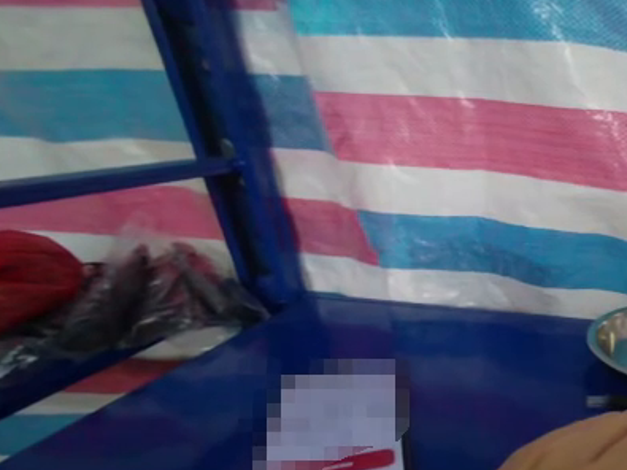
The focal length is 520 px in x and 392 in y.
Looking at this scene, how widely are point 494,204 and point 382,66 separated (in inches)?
6.58

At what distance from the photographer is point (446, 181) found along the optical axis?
1.554 feet

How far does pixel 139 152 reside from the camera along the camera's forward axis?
2.162 feet

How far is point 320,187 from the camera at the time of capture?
0.523 metres

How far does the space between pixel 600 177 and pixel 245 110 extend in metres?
0.289

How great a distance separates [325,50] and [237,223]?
210mm

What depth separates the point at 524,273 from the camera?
453 mm

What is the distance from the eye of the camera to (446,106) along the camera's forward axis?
0.449 m

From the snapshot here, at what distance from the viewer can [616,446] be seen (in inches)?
5.87

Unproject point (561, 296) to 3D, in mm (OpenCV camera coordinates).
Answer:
(202, 69, 433)

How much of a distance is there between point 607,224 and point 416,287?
8.63 inches

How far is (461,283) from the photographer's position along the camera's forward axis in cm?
51.3

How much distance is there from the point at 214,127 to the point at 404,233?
0.179m

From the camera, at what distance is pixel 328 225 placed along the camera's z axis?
540 millimetres

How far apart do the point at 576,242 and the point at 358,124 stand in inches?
9.07

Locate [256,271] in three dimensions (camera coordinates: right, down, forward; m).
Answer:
(-0.050, 0.047, 0.580)

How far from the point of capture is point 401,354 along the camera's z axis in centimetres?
54.8

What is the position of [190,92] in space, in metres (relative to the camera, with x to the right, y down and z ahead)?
(-0.080, -0.144, 0.522)
